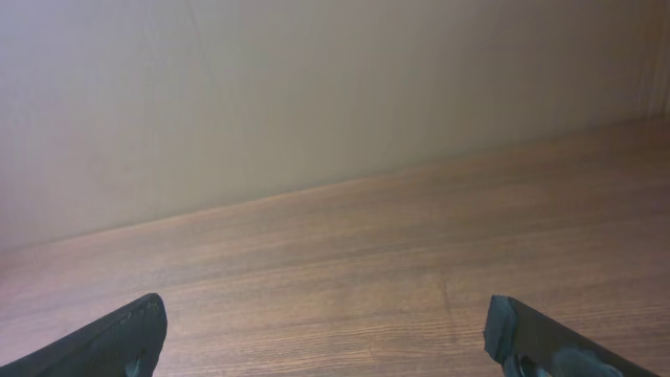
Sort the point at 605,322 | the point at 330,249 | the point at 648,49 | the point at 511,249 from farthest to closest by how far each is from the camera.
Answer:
the point at 648,49, the point at 330,249, the point at 511,249, the point at 605,322

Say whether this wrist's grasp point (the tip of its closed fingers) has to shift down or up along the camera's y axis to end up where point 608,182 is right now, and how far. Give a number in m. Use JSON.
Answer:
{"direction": "up", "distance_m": 0.041}

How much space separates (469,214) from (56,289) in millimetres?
642

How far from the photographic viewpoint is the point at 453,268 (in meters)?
0.364

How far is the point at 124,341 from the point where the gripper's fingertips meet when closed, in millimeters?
50

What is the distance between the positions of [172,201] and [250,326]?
0.422 meters

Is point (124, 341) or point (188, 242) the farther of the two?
point (188, 242)

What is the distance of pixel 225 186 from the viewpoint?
0.668 metres

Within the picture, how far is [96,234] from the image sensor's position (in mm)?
708

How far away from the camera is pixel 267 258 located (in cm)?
46.8

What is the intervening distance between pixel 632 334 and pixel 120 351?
336 mm

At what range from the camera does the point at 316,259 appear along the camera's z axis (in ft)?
1.445

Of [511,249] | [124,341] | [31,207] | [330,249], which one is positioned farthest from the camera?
[31,207]

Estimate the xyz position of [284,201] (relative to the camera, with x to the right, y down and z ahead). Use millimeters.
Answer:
(-86, 26, 620)

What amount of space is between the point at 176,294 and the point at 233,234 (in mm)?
136

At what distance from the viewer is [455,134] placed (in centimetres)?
60.3

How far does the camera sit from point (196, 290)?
441mm

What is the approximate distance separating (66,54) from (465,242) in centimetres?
69.5

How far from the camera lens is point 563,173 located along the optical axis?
474 millimetres

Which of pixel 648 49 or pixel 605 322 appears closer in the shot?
pixel 605 322

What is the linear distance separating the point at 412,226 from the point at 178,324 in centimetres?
31.0

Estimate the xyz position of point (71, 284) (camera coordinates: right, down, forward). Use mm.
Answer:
(-417, 155, 539)

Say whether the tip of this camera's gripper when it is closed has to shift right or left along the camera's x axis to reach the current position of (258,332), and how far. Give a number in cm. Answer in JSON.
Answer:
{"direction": "left", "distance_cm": 7.6}

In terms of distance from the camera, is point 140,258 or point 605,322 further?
point 140,258

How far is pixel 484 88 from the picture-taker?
56.7 cm

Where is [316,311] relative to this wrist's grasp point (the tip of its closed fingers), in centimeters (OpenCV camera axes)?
(-1.6, 9.5, 26.1)

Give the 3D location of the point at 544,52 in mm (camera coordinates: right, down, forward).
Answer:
(341, -215, 538)
